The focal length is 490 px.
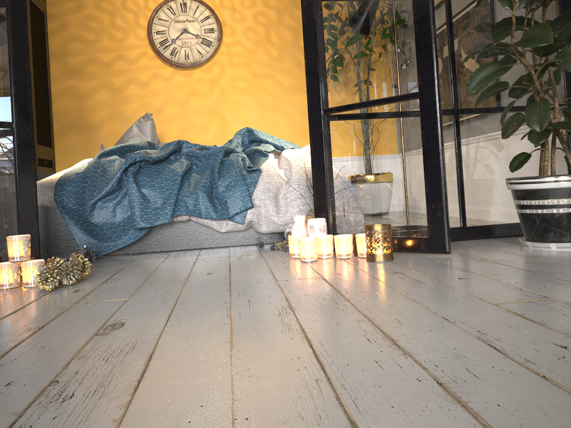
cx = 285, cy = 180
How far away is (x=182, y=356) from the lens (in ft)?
3.13

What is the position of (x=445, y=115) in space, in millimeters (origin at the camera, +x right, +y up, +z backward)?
(787, 321, -2430)

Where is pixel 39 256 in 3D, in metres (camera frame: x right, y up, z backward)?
(-1.09, -0.34, -2.19)

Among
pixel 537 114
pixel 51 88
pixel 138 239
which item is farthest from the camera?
pixel 51 88

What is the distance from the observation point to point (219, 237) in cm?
278

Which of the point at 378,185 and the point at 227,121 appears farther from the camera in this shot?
the point at 227,121

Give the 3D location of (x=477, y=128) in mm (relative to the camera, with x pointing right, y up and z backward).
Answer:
(953, 258, -2454)

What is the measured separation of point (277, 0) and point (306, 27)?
2.91 m

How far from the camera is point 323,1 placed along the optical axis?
2.31m

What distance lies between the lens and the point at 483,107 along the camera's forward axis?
2.45 m

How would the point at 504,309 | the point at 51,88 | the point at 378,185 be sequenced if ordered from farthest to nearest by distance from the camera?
the point at 51,88 > the point at 378,185 > the point at 504,309

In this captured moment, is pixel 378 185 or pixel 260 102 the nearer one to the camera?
pixel 378 185

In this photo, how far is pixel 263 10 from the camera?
16.5ft

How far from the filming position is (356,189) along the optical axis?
222 cm

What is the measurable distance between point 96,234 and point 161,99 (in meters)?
2.51

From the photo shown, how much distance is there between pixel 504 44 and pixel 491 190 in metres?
0.70

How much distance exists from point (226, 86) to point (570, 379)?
453cm

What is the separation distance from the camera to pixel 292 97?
198 inches

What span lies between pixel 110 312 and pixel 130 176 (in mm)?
1368

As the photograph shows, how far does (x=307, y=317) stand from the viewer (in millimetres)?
1177

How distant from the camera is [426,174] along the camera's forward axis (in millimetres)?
1999

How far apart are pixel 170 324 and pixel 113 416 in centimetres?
49

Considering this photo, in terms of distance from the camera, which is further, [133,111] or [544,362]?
[133,111]
